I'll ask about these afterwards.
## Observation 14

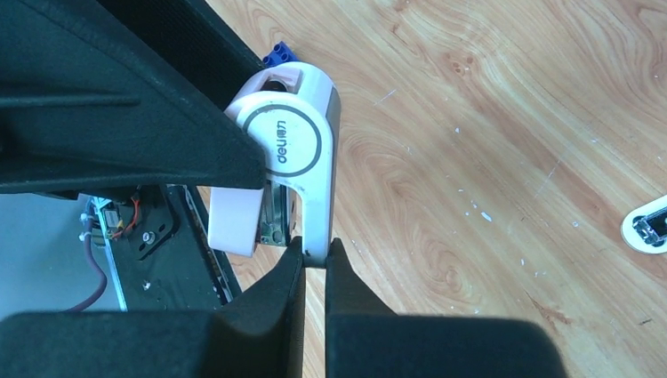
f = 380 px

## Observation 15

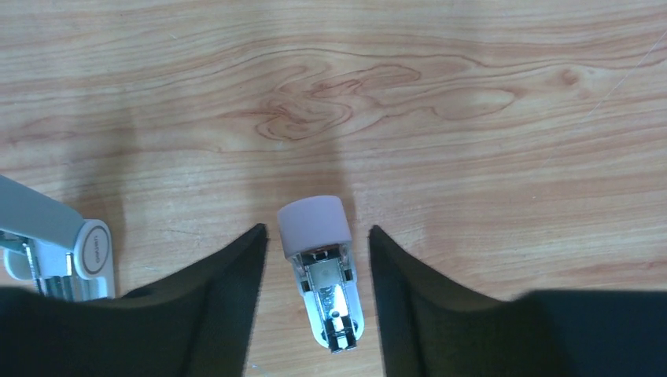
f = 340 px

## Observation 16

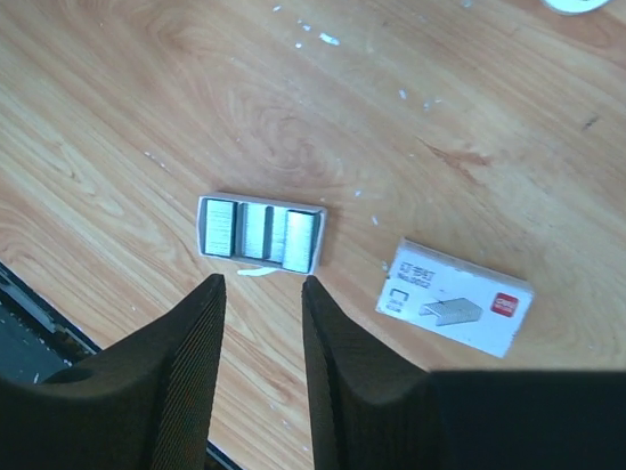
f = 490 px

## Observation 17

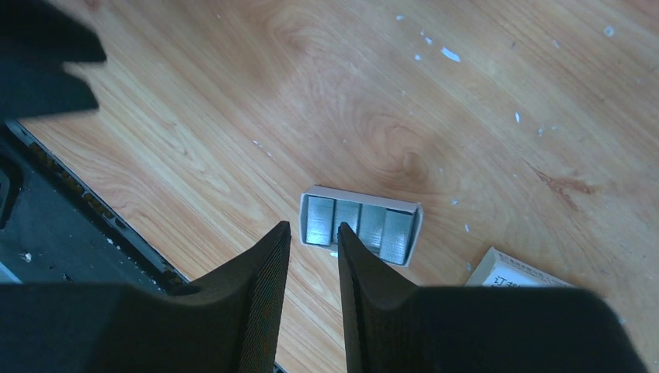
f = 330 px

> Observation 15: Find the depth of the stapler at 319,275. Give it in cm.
15.7 centimeters
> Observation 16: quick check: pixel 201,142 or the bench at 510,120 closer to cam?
the bench at 510,120
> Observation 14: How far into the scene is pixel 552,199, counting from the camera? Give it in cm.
25.3 centimeters
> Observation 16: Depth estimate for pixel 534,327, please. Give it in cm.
21.3 centimeters
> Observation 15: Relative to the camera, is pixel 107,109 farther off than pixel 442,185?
no
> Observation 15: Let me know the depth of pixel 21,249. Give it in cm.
13.3 centimeters
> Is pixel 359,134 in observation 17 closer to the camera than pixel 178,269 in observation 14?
yes
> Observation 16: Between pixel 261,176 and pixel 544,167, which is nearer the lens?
pixel 544,167
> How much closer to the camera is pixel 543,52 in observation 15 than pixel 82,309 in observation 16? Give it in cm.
10.8 centimeters
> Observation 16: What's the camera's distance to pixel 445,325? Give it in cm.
20.5 centimeters
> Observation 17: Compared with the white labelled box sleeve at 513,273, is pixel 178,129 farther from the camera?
yes
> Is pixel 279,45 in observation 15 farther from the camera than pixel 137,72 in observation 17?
no
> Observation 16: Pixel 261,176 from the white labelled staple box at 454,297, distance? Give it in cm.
9.9 centimeters
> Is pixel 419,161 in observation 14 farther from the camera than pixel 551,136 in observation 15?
yes
